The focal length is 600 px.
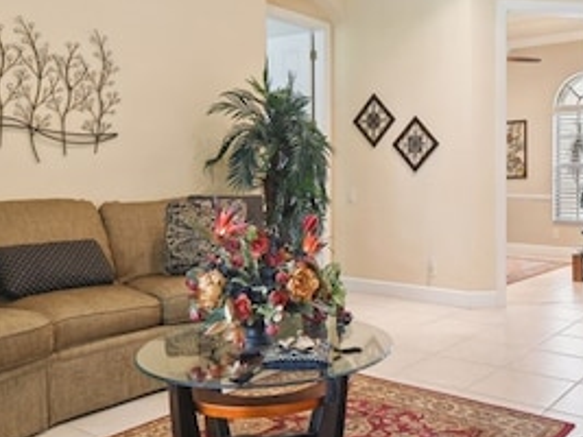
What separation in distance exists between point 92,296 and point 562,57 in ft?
23.3

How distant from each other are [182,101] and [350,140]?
197 centimetres

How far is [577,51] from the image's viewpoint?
7.72 meters

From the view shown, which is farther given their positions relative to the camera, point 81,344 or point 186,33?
point 186,33

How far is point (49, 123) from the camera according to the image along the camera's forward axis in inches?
155

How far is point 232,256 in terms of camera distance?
2414 mm

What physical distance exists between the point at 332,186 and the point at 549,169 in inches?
149

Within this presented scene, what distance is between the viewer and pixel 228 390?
6.86 ft

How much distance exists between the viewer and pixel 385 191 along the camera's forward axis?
5758mm

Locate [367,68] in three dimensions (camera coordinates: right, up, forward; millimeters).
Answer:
(775, 1480, 5814)

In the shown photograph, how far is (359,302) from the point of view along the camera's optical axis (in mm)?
5621

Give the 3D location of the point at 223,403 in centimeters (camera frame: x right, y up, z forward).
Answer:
(-21, -63, 221)

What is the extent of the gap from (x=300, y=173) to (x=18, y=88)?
1863 millimetres

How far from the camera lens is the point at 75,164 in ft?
13.5

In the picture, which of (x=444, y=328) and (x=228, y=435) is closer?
(x=228, y=435)

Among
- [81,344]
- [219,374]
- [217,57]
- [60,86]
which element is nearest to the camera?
[219,374]

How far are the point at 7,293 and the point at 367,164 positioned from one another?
3.41 metres

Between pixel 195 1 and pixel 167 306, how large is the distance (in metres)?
2.40

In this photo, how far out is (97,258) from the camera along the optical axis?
3.68 meters

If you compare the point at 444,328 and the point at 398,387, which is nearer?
the point at 398,387

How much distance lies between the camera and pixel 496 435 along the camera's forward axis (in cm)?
269

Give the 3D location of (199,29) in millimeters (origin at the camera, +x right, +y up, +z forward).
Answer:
(-656, 1439, 4675)

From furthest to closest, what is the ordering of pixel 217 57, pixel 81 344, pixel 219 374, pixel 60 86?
1. pixel 217 57
2. pixel 60 86
3. pixel 81 344
4. pixel 219 374
